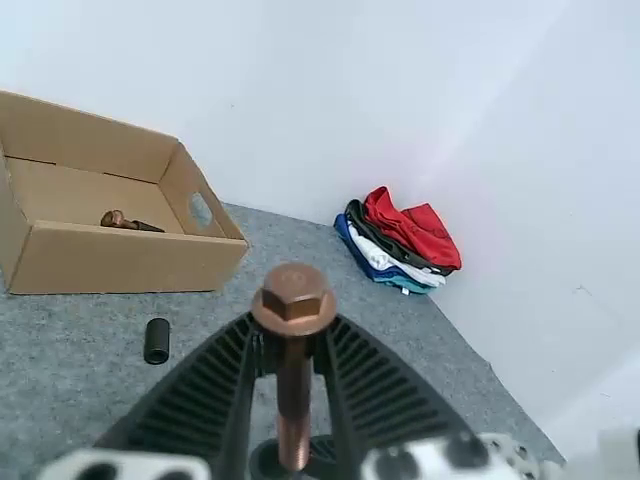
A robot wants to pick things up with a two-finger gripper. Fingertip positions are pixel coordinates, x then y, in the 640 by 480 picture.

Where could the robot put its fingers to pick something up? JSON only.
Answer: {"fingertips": [[128, 338], [177, 347]]}

